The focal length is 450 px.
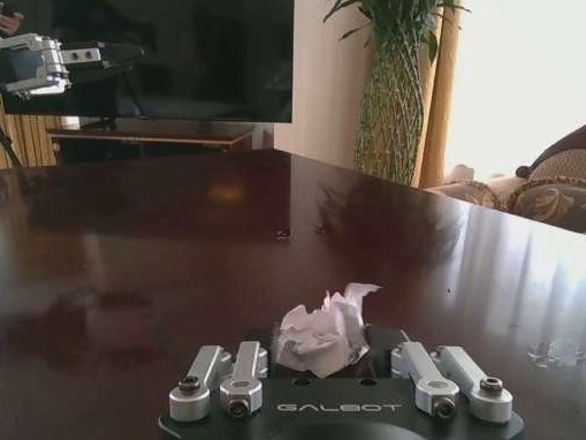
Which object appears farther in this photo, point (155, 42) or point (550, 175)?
point (155, 42)

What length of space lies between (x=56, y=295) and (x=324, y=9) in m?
2.565

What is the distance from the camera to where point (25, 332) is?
0.814ft

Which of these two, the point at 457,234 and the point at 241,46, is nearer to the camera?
the point at 457,234

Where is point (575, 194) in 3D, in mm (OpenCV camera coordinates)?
(816, -75, 1277)

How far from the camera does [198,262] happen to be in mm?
340

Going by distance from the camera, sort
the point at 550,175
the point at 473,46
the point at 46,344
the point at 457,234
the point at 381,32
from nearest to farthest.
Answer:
the point at 46,344
the point at 457,234
the point at 550,175
the point at 381,32
the point at 473,46

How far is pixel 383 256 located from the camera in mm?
354

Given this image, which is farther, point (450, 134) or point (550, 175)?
point (450, 134)

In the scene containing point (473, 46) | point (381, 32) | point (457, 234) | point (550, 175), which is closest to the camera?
point (457, 234)

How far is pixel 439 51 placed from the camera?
2416 millimetres

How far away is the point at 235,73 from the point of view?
2.261 meters

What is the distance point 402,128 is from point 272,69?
0.735m

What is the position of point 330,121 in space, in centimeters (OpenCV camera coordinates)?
(23.6, -60.3, 278.0)

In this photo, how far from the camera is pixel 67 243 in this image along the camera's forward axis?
376 millimetres

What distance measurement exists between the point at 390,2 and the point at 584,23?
0.862m

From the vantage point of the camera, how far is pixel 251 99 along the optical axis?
7.574 ft

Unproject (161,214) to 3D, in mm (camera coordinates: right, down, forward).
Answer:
(-130, -5, 450)

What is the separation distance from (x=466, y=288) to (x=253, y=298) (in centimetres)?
14.1

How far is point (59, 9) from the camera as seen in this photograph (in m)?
2.155

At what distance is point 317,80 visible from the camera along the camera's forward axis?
2639 millimetres

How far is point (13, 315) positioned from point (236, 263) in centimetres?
14.5

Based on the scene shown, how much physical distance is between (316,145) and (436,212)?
2347mm
